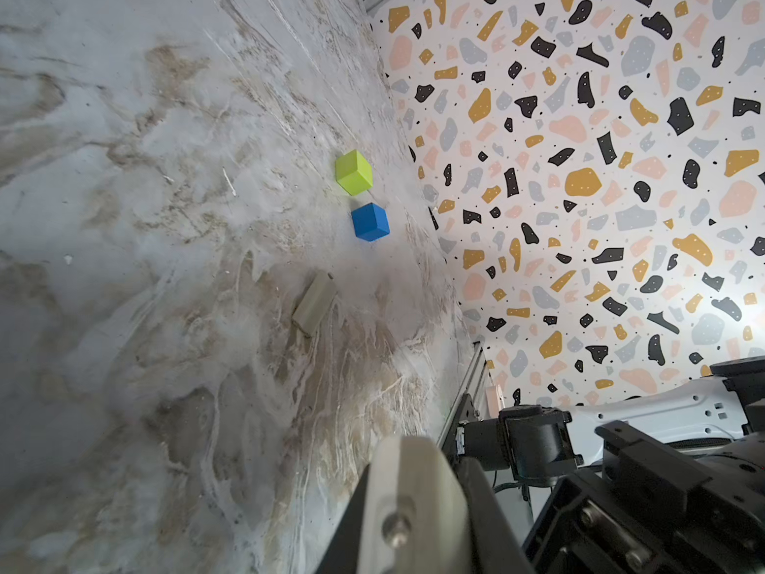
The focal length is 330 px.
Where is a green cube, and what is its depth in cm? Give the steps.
Position in the image: (353, 168)
Opposite edges: (337, 181), (370, 165)
Apparent span = sqrt((370 - 337)**2 + (181 - 165)**2) = 37 px
Real span ~ 4.1 cm
Depth = focal length * real span / apparent span = 330 * 4.1 / 37 = 36.6 cm
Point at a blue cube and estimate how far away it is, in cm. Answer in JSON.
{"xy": [370, 219], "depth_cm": 37.3}
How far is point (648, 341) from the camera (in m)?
0.69
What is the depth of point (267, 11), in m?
0.34
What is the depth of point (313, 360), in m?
0.26
